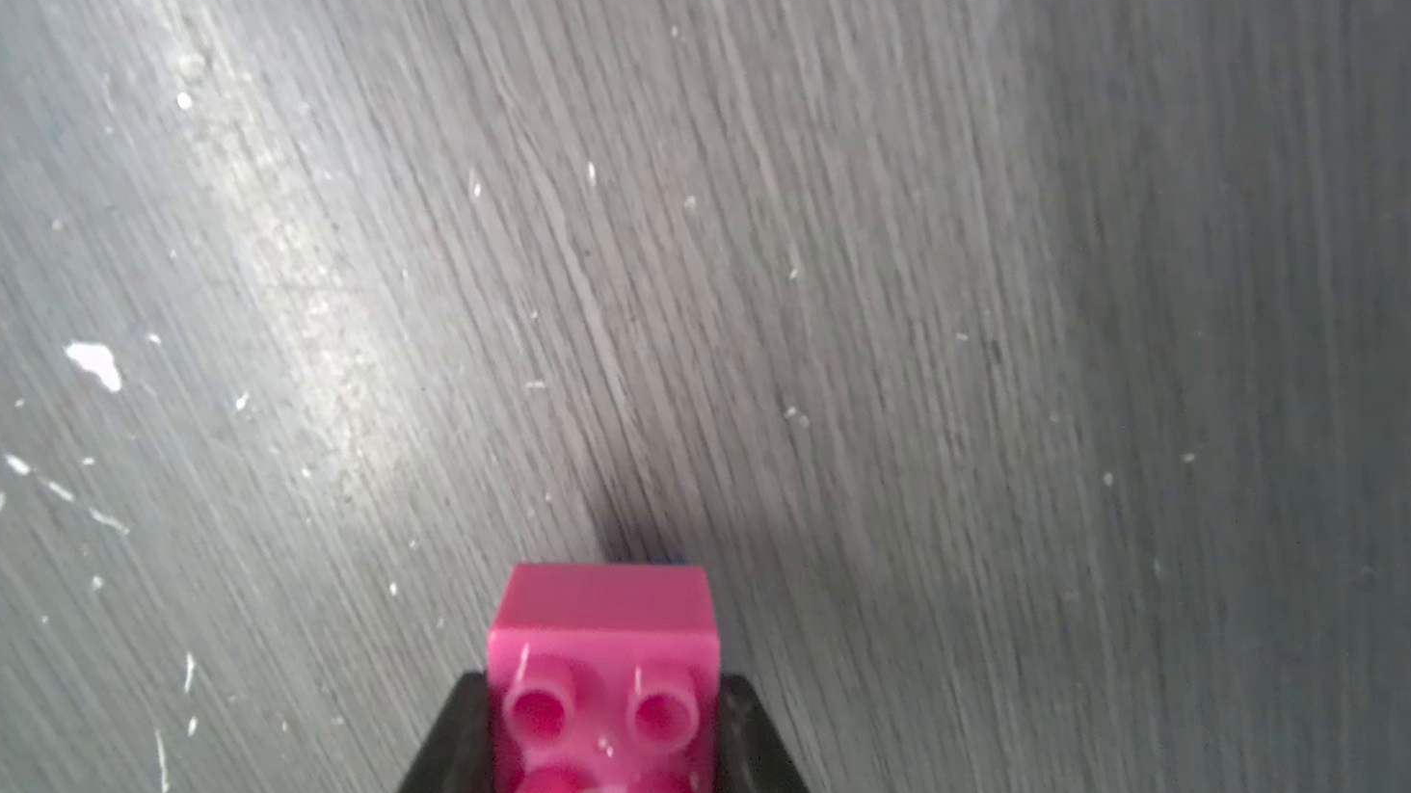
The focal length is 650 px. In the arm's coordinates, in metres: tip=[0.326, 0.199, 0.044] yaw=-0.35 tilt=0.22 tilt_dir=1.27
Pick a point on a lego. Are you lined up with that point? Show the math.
Lego: pixel (606, 635)
Spot straight below the gripper: (632, 705)
Error right in the image ≈ -0.003 m
Error up in the image ≈ 0.015 m
Image right, in the arm's axes = (cos(yaw), sin(yaw)) = (cos(-0.35), sin(-0.35)) = (0.939, -0.343)
Image up, in the arm's axes = (-sin(yaw), cos(yaw)) = (0.343, 0.939)
Move = error right × image right + error up × image up = -0.003 × (0.939, -0.343) + 0.015 × (0.343, 0.939) = (0.002, 0.015) m
Goal = tip + move = (0.326, 0.199) + (0.002, 0.015) = (0.328, 0.214) m
Length of the move = √(0.002² + 0.015²) = 0.015 m
Lined up (within 0.02 m)? 0.015 < 0.02, so yes
